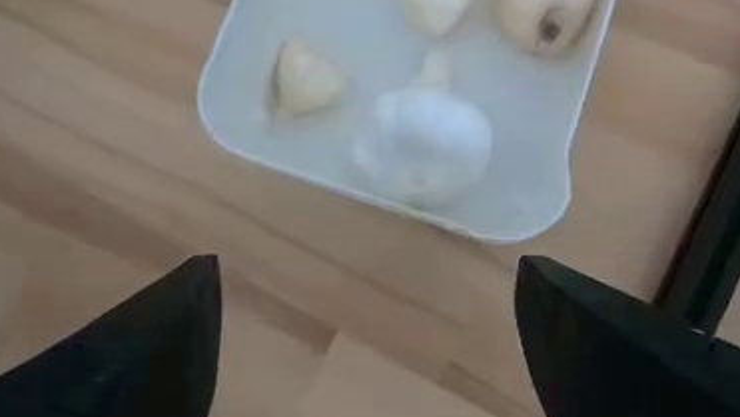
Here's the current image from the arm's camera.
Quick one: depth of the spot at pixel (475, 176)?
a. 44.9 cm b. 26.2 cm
b.

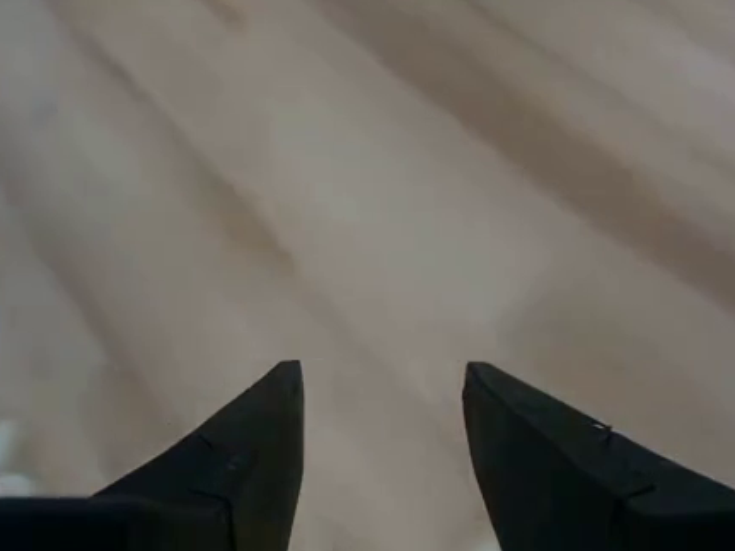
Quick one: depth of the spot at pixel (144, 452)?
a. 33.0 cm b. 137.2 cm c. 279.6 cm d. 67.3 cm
a.

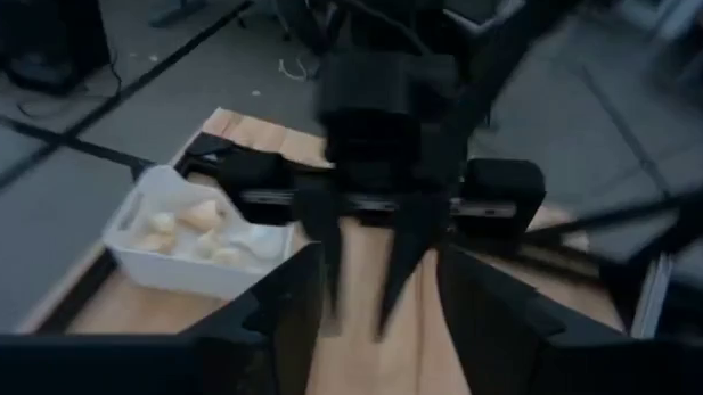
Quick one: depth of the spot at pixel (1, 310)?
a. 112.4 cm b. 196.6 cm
a.

